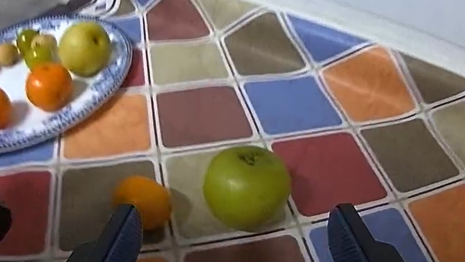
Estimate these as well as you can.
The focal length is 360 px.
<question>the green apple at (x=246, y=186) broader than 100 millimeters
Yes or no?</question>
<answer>no</answer>
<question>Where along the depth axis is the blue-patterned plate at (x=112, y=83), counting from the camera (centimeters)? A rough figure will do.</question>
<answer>29 centimeters</answer>
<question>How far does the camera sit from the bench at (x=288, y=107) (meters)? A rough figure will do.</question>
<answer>0.30 meters</answer>
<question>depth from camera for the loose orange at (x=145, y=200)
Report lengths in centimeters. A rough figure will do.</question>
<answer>19 centimeters</answer>
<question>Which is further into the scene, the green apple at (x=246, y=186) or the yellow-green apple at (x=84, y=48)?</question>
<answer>the yellow-green apple</answer>
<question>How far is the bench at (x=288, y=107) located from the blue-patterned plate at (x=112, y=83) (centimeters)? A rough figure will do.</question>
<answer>15 centimeters</answer>
